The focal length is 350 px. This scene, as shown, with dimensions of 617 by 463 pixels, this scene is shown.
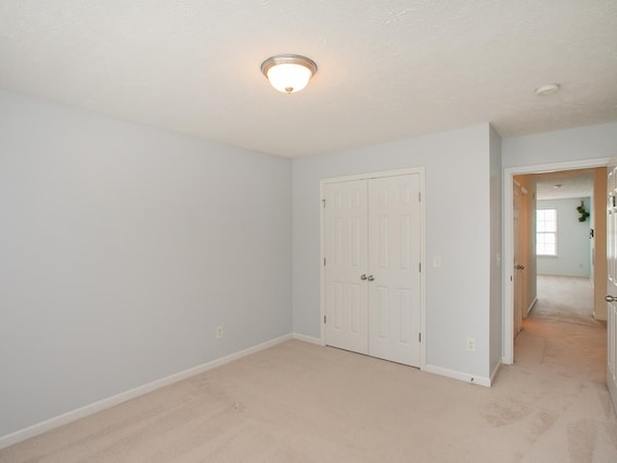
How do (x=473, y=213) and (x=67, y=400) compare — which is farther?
(x=473, y=213)

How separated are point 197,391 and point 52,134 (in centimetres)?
241

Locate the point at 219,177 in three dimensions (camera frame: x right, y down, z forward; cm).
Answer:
(-97, -59, 380)

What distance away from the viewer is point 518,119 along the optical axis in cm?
310

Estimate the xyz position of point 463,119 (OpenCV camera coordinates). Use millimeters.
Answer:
(1375, -991, 3123)

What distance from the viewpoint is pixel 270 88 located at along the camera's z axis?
7.82 ft

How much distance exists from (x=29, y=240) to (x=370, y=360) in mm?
3332

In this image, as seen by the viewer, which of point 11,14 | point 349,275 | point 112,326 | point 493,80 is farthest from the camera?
point 349,275

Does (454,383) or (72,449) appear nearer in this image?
(72,449)

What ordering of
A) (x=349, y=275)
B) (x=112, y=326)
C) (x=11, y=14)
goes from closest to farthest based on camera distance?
(x=11, y=14) → (x=112, y=326) → (x=349, y=275)

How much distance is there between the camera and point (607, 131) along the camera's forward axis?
10.6 feet

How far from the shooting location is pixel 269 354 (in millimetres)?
4104

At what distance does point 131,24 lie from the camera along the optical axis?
1636 millimetres

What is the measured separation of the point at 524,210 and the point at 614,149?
7.90 ft

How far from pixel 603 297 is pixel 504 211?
3413 millimetres

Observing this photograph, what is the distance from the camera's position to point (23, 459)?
7.23 feet

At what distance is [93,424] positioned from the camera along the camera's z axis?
2595 mm

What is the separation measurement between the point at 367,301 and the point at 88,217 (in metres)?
2.93

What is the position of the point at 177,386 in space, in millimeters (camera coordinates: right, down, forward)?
(-1222, 1442, 3242)

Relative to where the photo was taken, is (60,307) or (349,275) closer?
(60,307)

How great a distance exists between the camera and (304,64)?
77.6 inches

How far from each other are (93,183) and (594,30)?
3.36 m

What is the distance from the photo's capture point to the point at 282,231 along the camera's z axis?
460 cm
